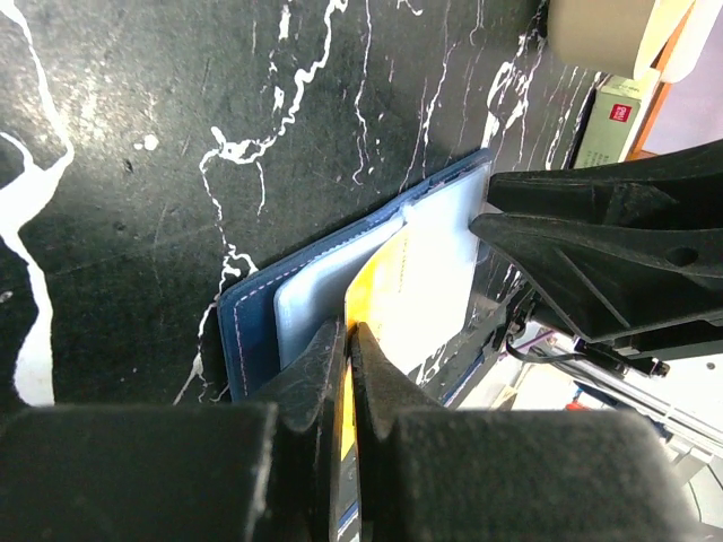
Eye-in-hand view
The distance between the lens and the spot at <147, 253> is 89 mm.
The distance between the lens and the spot at <42, 97> is 64 mm.
The estimated depth of the spot at <295, 283> from the camera is 123 mm.
The photo places the spot at <472, 294> at a depth of 313 mm.
